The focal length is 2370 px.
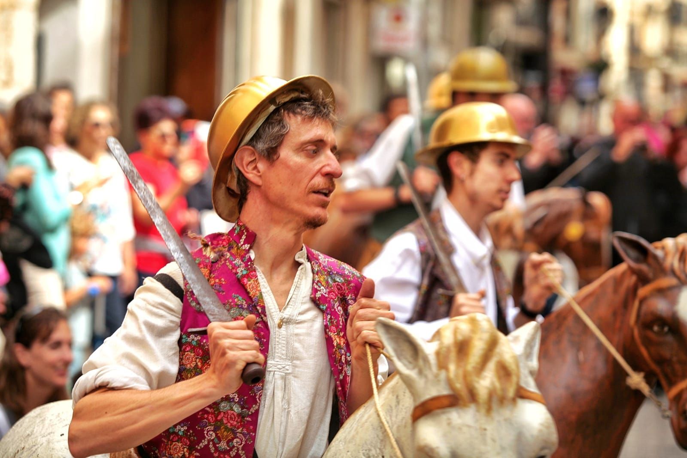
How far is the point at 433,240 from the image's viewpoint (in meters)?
9.62

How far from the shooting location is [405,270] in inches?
404

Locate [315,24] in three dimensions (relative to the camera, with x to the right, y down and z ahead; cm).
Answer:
(-50, -363, 4197)

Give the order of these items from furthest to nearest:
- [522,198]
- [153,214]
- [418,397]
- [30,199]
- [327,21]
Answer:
[327,21]
[522,198]
[30,199]
[153,214]
[418,397]

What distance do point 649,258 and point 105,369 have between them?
318 cm

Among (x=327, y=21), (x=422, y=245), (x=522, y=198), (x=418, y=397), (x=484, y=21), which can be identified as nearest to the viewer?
(x=418, y=397)

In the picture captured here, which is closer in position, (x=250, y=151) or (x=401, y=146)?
(x=250, y=151)

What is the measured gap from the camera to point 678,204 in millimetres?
26281

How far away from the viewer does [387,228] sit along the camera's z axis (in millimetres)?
16469

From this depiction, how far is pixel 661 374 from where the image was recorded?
8539 millimetres

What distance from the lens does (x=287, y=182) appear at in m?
6.65

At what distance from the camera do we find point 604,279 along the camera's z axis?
361 inches

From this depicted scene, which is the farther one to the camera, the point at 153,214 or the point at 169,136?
the point at 169,136

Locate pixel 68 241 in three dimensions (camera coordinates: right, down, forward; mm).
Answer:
(-1834, 82, 15781)

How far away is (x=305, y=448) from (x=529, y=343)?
121 cm

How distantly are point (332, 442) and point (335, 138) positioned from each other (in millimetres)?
1214

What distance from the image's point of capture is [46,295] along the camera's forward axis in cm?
1476

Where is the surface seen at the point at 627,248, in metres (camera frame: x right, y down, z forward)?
(1.05, 0.07, 8.73)

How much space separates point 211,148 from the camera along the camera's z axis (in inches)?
273

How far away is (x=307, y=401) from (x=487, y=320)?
1192 millimetres

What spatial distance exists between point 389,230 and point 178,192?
1.73m

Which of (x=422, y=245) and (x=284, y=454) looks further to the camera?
(x=422, y=245)

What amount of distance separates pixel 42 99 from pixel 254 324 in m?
9.46
